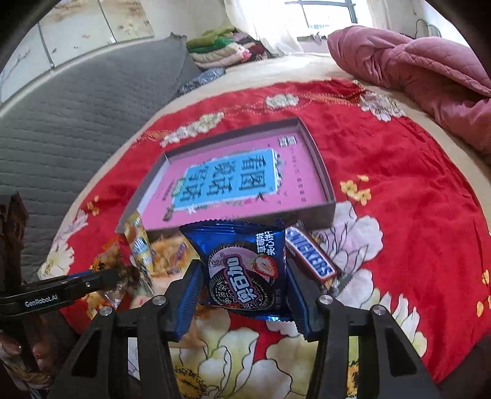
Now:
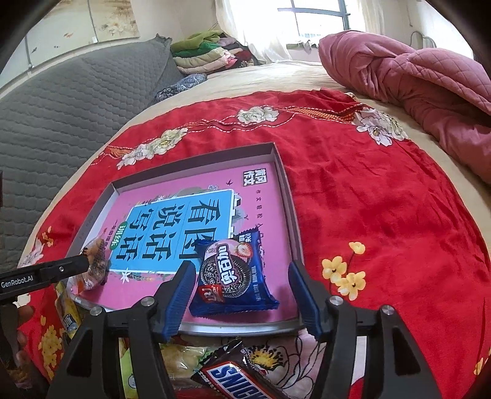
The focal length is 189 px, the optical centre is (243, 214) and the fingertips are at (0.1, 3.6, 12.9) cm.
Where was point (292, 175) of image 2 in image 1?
[314, 138]
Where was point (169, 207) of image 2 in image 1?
[223, 163]
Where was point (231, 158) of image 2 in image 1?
[267, 129]
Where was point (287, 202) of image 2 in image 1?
[315, 154]
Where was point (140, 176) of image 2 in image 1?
[189, 147]
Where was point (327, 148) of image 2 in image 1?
[338, 120]
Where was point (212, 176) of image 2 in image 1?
[253, 142]
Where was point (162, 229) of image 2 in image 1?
[221, 176]
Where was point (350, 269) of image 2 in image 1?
[359, 188]
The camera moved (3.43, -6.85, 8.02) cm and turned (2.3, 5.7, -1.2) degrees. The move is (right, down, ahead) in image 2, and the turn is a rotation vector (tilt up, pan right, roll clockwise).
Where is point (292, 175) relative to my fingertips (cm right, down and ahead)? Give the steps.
Same point in image 1: (314, 138)
Lens distortion: too large to triangulate
Depth ≈ 22.7 cm
Right of the camera ≈ 6.1 cm
Down from the camera ≈ -4.9 cm
From the fingertips = (right, down, depth) − fingertips = (6.1, -4.9, 22.7) − (0.1, 3.6, 12.9) = (6.0, -8.5, 9.8) cm
Would closing now pinch that exact spot? no
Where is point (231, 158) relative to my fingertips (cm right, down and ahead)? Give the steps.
Same point in image 1: (267, 129)
Lens distortion: too large to triangulate
Depth ≈ 26.0 cm
Right of the camera ≈ -1.6 cm
Down from the camera ≈ -8.1 cm
From the fingertips = (right, down, depth) − fingertips = (-1.6, -8.1, 26.0) − (0.1, 3.6, 12.9) = (-1.7, -11.7, 13.1) cm
Would closing now pinch that exact spot? no
